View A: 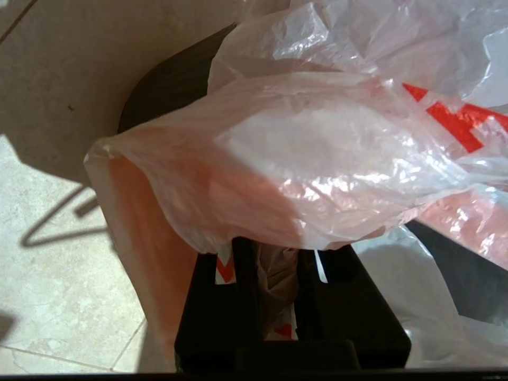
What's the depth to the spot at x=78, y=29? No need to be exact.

Approx. 322 mm

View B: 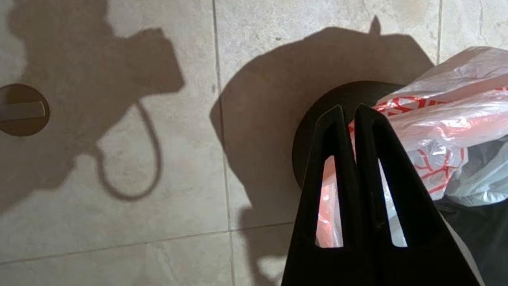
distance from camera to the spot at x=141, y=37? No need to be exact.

Approx. 506 mm

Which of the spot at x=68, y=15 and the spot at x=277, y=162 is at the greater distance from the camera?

The spot at x=277, y=162

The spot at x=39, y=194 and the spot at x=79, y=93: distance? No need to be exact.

Approx. 131 mm

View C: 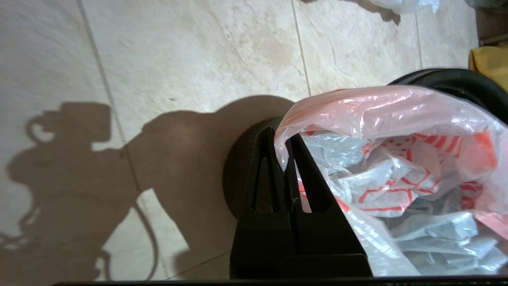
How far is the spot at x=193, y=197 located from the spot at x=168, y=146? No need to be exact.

Approx. 84 mm

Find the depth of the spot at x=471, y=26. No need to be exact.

Approx. 608 mm

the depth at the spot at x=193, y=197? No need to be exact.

Approx. 385 mm

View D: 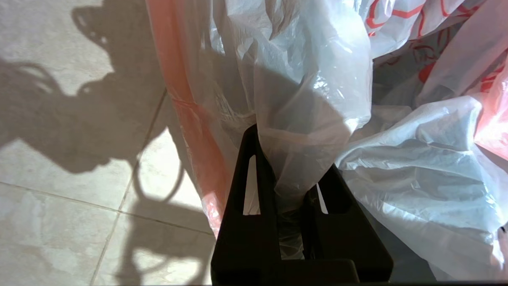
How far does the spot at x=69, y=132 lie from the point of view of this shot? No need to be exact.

Approx. 330 mm

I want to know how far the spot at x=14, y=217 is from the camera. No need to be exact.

Approx. 338 mm

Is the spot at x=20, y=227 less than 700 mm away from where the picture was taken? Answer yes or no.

Yes

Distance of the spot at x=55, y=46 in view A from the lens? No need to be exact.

Approx. 314 mm

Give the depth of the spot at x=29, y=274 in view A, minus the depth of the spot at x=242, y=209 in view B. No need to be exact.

-230 mm

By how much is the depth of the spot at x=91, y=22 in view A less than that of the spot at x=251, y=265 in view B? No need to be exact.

268 mm

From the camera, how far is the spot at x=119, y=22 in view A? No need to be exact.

Approx. 344 mm

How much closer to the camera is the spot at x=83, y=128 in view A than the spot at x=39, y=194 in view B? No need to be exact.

190 mm

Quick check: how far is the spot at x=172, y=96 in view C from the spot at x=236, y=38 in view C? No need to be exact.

Approx. 133 mm

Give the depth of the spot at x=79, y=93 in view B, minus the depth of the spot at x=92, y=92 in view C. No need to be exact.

189 mm

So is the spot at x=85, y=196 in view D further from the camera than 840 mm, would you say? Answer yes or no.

No

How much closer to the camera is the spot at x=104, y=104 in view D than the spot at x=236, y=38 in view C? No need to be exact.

60 mm

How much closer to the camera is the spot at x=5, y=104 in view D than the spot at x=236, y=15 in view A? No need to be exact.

111 mm

